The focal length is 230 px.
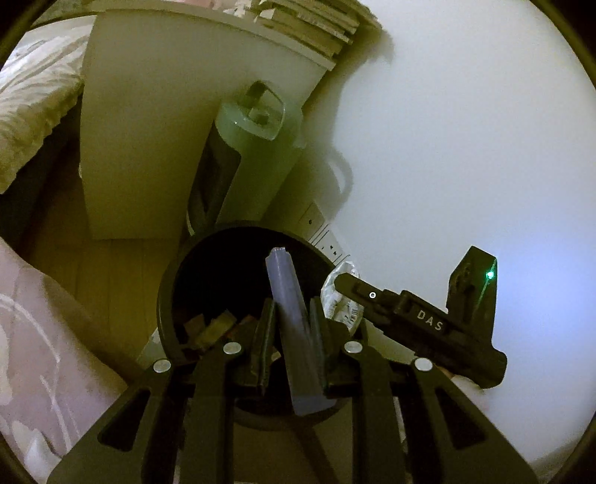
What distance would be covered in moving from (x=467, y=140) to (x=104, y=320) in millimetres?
935

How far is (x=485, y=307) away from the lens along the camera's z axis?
0.447ft

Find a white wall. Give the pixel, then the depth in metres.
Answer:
(465, 148), 0.278 metres

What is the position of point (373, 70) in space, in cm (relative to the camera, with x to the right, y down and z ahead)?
(18.8, -41.9, 39.7)

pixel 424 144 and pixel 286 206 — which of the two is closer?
pixel 424 144

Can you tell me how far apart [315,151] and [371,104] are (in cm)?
19.5

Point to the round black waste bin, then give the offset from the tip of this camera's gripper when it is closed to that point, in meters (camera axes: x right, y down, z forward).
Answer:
[167,298], offset (-0.119, 0.012, 0.061)

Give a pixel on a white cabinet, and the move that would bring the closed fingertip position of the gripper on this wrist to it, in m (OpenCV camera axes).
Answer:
(148, 141), offset (-0.350, -0.294, 0.301)

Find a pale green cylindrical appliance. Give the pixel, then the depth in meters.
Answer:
(253, 148), 0.368 meters

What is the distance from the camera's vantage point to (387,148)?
15.85 inches

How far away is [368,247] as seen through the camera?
0.447 m

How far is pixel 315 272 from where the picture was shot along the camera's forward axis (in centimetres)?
37.2

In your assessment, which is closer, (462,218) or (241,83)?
(462,218)

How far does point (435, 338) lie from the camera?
14.2 cm

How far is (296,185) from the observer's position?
61.4 cm

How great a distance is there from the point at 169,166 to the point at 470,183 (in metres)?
0.668

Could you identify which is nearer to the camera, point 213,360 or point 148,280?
point 213,360

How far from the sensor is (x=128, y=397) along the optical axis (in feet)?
0.157

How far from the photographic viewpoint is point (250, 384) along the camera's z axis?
0.067 m

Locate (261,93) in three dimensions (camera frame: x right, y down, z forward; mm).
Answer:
(-70, -341, 417)

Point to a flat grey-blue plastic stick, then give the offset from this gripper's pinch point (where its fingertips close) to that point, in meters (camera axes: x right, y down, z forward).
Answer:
(294, 335), offset (0.000, 0.008, -0.022)

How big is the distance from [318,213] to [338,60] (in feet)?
1.482
